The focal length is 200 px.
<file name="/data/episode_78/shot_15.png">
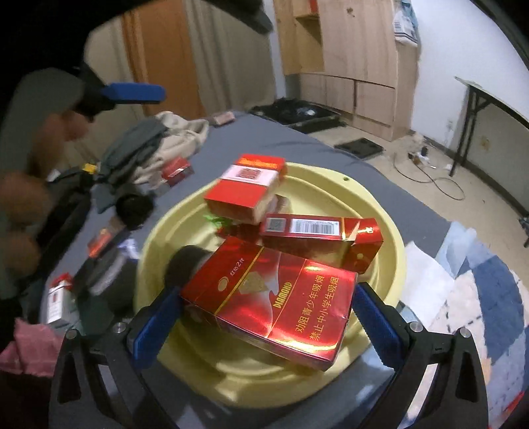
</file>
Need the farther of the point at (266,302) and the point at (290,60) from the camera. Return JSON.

{"answer": "point at (290,60)"}

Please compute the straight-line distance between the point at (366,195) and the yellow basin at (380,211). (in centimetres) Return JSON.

{"answer_cm": 2.5}

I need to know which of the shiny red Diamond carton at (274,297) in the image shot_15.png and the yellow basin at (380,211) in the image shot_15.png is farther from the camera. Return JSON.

{"answer": "yellow basin"}

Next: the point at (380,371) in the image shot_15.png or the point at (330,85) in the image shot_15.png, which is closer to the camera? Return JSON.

{"answer": "point at (380,371) in the image shot_15.png"}

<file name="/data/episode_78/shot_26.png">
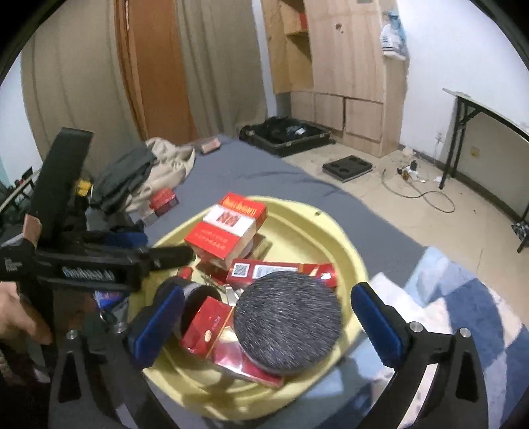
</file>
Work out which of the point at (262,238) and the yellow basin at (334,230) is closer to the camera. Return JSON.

{"answer": "yellow basin at (334,230)"}

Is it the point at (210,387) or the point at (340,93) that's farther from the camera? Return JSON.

{"answer": "point at (340,93)"}

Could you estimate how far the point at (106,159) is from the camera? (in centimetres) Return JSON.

{"answer_cm": 129.0}

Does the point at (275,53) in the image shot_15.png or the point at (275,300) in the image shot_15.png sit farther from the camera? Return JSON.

{"answer": "point at (275,53) in the image shot_15.png"}

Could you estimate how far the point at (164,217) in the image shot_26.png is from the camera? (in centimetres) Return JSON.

{"answer_cm": 32.1}

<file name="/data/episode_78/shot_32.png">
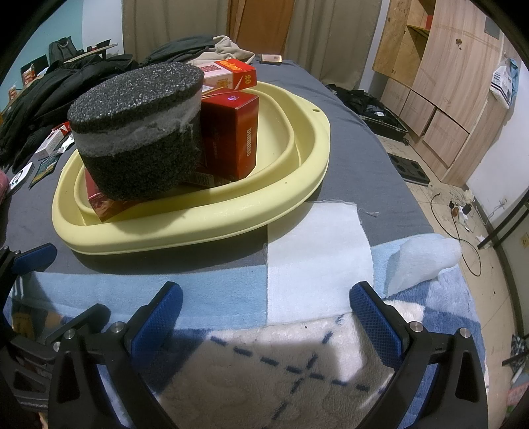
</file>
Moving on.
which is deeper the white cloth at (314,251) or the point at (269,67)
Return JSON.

{"answer": "point at (269,67)"}

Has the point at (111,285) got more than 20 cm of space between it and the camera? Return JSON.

{"answer": false}

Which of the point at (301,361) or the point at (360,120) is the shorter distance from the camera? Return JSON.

{"answer": "point at (301,361)"}

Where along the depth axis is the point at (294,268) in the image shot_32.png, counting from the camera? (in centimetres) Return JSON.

{"answer_cm": 10.2}

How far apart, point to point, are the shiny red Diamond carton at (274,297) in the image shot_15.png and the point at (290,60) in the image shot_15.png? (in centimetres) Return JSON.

{"answer_cm": 213.0}

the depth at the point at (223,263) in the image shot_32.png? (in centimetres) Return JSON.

{"answer_cm": 10.4}

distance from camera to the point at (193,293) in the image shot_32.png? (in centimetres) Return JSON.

{"answer_cm": 9.2}

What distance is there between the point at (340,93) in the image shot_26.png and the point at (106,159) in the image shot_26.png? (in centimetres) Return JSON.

{"answer_cm": 204.1}

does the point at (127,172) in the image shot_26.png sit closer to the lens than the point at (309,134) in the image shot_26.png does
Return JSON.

{"answer": true}

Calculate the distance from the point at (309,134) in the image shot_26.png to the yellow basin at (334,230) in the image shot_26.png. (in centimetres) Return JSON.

{"answer_cm": 157.2}

